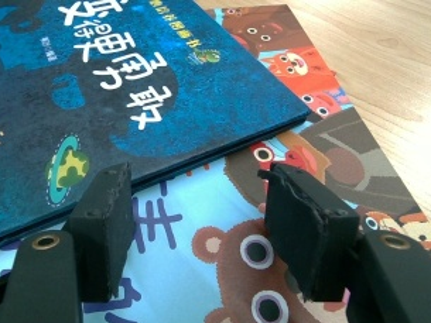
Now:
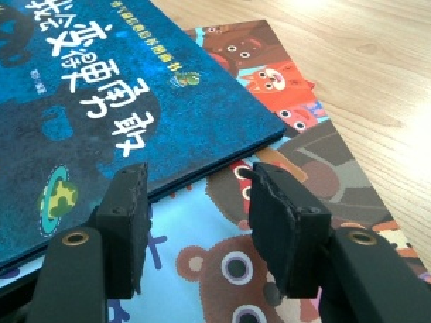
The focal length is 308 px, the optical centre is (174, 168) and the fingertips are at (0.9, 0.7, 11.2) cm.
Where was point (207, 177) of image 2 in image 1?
[225, 156]
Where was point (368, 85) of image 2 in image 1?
[388, 78]
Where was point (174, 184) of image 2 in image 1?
[191, 161]
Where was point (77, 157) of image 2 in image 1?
[88, 127]
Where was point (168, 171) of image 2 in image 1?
[187, 146]
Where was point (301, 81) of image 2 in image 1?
[324, 67]
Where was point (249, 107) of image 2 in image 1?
[272, 88]
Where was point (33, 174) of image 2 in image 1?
[41, 141]
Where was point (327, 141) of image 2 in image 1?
[351, 128]
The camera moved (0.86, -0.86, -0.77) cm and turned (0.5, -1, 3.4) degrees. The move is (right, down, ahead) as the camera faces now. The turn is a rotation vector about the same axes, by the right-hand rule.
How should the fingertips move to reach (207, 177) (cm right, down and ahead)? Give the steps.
In image 1: (225, 156)
Lens distortion: small
With the camera's turn undone = (225, 156) rotated by (-0.5, 1, -3.4) degrees = (230, 155)
Disparity in x = 230 - 207 = 23 px
Pixels from centre = 230 - 174 = 56 px
Depth = (focal length * move right - pixels from centre * move ahead) / disparity = (308 * 0.86 - 56 * (-0.77)) / 23 = (264.88 - (-43.12)) / 23 = 308 / 23 = 13.4 cm
Right of the camera = (x - centre x) * depth / focal length = (207 - 174) * 13.4 / 308 = 1.4 cm
Down from the camera = (y - centre y) * depth / focal length = (177 - 168) * 13.4 / 308 = 0.4 cm
Offset = (right, down, depth) - fingertips = (1.4, 0.4, 13.4) - (0.9, 0.7, 11.2) = (0.5, -0.3, 2.2) cm
Between the fingers? no
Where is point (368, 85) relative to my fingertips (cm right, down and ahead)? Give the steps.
In image 1: (388, 78)
Lens distortion: small
With the camera's turn undone = (388, 78) rotated by (-0.5, 1, -3.4) degrees = (390, 67)
Disparity in x = 390 - 368 = 22 px
Pixels from centre = 390 - 174 = 216 px
Depth = (focal length * move right - pixels from centre * move ahead) / disparity = (308 * 0.86 - 216 * (-0.77)) / 22 = (264.88 - (-166.32)) / 22 = 431.2 / 22 = 19.6 cm
Right of the camera = (x - centre x) * depth / focal length = (368 - 174) * 19.6 / 308 = 12.3 cm
Down from the camera = (y - centre y) * depth / focal length = (85 - 168) * 19.6 / 308 = -5.3 cm
Offset = (right, down, depth) - fingertips = (12.3, -5.3, 19.6) - (0.9, 0.7, 11.2) = (11.4, -6.0, 8.4) cm
Between the fingers? no
